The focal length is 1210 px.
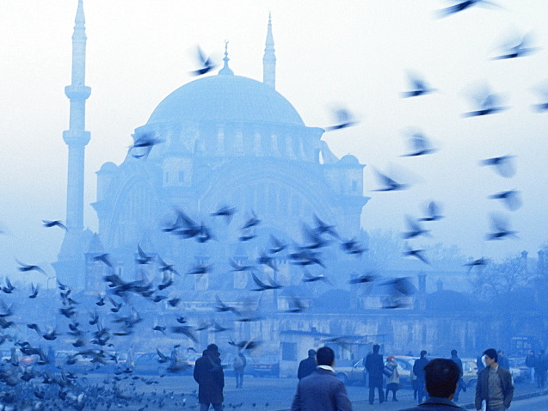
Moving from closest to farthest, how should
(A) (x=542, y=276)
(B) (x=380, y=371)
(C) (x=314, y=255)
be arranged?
1. (C) (x=314, y=255)
2. (B) (x=380, y=371)
3. (A) (x=542, y=276)

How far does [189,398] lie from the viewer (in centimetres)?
2465

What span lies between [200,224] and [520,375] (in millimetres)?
27075

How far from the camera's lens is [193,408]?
21329mm

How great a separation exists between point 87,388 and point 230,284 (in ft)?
138

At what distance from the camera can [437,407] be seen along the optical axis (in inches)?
187

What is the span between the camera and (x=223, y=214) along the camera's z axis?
16423mm

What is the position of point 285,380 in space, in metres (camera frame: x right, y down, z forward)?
(0.37, 5.72, 39.62)

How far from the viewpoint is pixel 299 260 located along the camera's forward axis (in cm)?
1506

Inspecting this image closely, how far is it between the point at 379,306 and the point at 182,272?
14.6m

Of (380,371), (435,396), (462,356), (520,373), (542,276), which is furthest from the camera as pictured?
(542,276)

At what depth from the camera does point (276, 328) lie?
58.1 m

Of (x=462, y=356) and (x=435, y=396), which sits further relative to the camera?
(x=462, y=356)

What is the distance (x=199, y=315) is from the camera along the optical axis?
60874 millimetres

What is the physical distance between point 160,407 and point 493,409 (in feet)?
35.6

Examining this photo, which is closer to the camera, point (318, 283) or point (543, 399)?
point (543, 399)

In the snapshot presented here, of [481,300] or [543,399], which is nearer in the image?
[543,399]

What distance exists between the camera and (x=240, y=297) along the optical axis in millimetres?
63374

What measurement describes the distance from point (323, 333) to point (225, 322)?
6306 millimetres

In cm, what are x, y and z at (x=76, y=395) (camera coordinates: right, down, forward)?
(-331, 320, 2033)

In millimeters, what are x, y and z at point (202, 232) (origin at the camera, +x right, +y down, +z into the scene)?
(-846, 321, 14316)

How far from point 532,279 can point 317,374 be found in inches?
2777

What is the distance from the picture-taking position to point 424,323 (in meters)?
60.1
